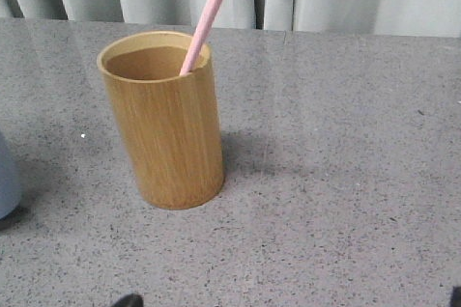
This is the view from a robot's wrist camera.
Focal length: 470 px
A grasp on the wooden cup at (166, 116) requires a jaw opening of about 0.077 m.
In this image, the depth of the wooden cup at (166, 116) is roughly 0.347 m.
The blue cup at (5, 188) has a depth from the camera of 0.386 m.
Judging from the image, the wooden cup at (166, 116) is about 0.146 m long.
